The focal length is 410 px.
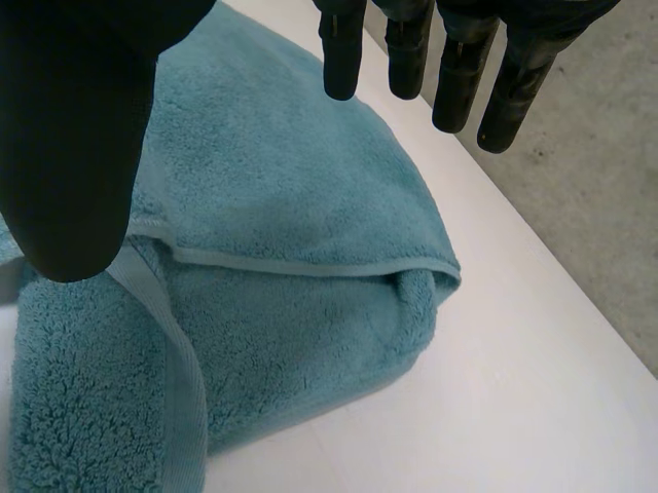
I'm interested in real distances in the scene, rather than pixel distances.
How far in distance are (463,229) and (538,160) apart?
0.25 meters

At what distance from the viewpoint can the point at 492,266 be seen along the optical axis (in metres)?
0.44

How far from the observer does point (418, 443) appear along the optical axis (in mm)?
231

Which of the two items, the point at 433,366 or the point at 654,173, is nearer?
the point at 433,366

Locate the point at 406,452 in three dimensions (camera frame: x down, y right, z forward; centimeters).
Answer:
(11.6, 4.5, 22.3)

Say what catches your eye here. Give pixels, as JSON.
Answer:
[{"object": "towel", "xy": [278, 206]}]

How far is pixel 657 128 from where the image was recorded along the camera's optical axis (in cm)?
51.0

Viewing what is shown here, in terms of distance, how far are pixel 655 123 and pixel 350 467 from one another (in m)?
0.58

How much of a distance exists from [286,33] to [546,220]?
45.7cm

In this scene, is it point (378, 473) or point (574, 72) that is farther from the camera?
point (574, 72)

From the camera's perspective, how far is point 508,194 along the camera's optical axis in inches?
25.09

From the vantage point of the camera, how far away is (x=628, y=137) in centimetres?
53.0

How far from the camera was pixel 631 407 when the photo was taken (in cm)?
44.5

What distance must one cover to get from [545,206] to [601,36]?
0.23 meters

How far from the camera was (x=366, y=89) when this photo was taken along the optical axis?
53.7 cm

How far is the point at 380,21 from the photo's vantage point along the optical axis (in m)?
0.72

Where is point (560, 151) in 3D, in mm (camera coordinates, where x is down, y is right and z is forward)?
(-133, 340, 581)

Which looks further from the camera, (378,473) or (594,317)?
(594,317)
